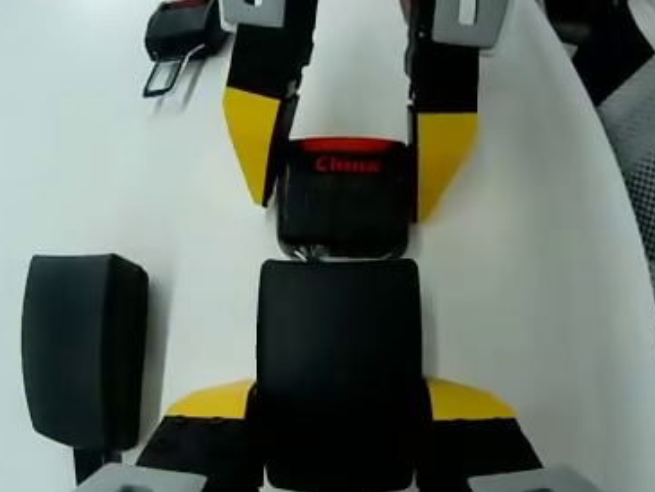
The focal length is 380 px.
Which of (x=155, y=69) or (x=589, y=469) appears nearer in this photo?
(x=589, y=469)

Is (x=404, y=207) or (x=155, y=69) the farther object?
(x=155, y=69)

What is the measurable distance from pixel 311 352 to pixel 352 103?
0.132m

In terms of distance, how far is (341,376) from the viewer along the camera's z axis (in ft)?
0.327

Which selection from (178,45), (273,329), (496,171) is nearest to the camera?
(273,329)

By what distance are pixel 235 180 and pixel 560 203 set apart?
0.504 feet

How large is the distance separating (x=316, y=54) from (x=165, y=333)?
168mm

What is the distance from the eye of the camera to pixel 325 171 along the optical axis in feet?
0.445

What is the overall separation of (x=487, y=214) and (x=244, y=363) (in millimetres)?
117

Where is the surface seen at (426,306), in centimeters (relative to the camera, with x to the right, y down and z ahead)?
(3.8, 2.4, 14.2)

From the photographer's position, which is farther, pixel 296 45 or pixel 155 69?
pixel 155 69

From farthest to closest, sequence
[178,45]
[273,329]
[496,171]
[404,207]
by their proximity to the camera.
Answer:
[178,45], [496,171], [404,207], [273,329]

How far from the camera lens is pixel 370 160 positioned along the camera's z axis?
0.135m

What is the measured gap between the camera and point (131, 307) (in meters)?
0.133

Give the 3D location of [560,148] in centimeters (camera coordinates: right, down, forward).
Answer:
(12.3, -4.8, 16.8)

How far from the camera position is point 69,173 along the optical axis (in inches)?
6.94

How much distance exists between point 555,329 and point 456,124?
0.093m

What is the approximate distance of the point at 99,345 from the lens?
116 millimetres

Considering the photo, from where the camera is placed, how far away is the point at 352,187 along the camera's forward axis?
0.135 meters

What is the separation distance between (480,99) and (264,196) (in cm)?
12.6

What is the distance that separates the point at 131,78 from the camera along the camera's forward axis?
0.666 feet

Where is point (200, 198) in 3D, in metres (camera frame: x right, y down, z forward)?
(-0.058, -0.021, 0.165)

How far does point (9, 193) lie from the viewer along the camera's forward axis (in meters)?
0.174
